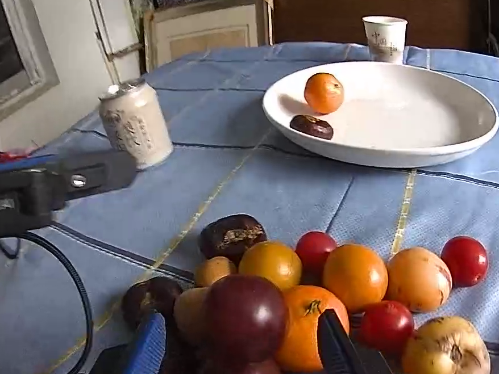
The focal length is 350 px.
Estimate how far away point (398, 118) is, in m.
0.351
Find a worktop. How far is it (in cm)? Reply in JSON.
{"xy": [497, 217], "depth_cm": 22.1}
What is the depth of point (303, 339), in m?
0.152
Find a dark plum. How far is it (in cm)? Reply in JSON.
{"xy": [245, 317], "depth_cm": 13.1}
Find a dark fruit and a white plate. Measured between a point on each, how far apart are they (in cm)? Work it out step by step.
Dark fruit: at (312, 127), depth ≈ 29.8 cm
White plate: at (440, 148), depth ≈ 23.5 cm
Offset across the image ≈ 9.5 cm
Depth offset = 29.8 - 23.5 = 6.3 cm
Distance = √(offset across the image² + depth offset²) = √(9.5² + 6.3²) = 11.4 cm
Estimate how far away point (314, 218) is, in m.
0.257
